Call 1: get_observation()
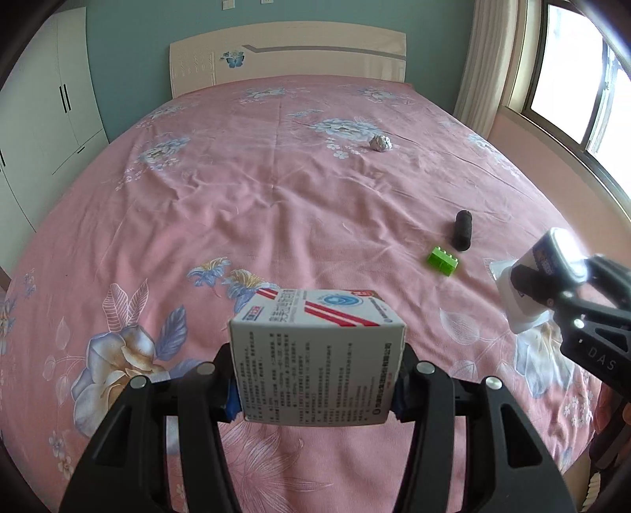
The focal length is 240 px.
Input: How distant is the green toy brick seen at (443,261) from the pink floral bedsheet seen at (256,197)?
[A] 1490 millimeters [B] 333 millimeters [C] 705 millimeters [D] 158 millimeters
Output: B
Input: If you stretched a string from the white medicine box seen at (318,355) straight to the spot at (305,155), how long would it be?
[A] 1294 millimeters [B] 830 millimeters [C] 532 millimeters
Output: C
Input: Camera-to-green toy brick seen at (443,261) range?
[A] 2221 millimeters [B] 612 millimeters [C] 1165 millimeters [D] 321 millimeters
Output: D
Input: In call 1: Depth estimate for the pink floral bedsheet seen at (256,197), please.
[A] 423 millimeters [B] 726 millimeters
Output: A
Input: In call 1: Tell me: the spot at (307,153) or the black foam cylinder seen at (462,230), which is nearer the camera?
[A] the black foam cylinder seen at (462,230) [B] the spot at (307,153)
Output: A
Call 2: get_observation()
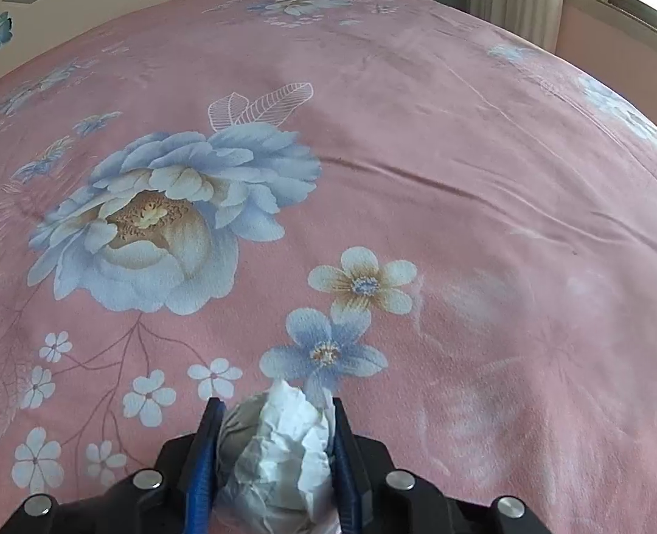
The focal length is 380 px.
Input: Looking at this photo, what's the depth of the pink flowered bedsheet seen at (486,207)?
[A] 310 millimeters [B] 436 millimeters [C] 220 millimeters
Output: C
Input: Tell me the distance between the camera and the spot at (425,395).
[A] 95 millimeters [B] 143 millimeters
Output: B
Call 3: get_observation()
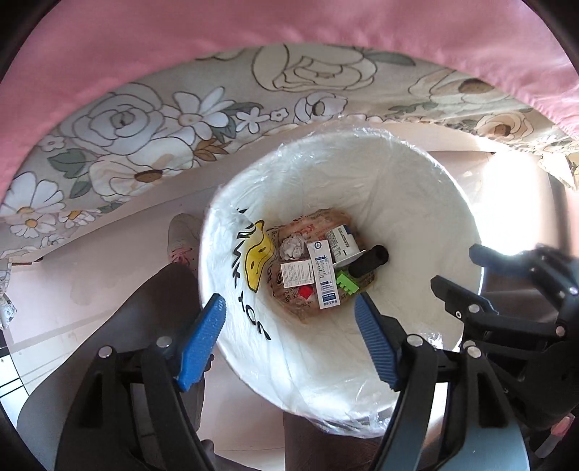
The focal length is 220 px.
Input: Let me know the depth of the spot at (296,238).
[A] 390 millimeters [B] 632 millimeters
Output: A
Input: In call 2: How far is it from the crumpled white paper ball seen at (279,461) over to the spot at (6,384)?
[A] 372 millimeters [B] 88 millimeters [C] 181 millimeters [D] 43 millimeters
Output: C
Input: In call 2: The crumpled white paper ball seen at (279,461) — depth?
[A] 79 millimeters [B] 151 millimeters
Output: A
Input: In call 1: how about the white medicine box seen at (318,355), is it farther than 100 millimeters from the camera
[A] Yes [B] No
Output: B
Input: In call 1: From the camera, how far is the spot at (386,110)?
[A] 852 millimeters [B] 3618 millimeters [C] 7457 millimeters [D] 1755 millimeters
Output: A
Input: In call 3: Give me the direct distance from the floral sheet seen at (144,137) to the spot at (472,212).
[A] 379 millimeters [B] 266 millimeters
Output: B
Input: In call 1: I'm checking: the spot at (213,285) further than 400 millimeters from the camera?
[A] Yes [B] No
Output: B
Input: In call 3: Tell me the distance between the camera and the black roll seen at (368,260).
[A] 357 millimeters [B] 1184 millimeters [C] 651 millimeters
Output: A
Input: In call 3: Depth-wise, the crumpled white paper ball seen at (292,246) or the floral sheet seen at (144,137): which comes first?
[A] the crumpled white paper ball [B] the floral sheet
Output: B
